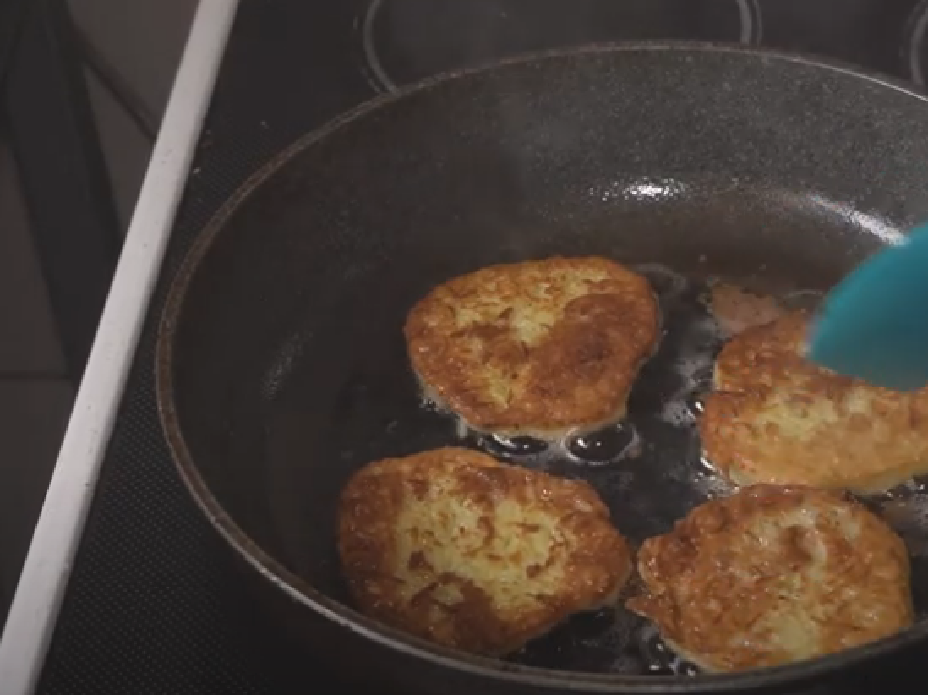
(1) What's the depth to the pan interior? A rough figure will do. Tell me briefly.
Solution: 24 in or so.
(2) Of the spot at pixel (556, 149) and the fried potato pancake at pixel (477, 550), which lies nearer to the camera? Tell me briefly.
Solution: The fried potato pancake at pixel (477, 550).
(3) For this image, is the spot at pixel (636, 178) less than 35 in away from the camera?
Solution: Yes
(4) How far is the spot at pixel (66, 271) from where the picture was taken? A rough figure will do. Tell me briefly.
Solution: It's about 26 in away.
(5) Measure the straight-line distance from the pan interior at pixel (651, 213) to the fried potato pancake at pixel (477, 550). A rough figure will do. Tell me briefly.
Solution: Roughly 6 in in a straight line.
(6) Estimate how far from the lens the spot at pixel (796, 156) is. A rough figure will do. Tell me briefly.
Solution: About 24 in.
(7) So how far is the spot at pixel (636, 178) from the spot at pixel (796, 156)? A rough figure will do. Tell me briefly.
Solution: Around 2 in.
